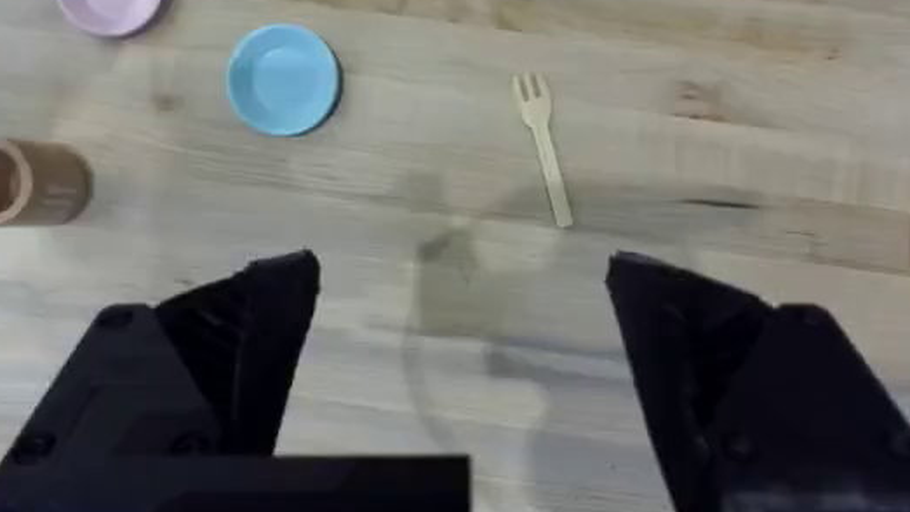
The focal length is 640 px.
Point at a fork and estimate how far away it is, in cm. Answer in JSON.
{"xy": [543, 145], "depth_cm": 45.8}
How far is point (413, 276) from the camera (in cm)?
46.2
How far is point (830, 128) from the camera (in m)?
0.462
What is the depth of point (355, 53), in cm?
46.1
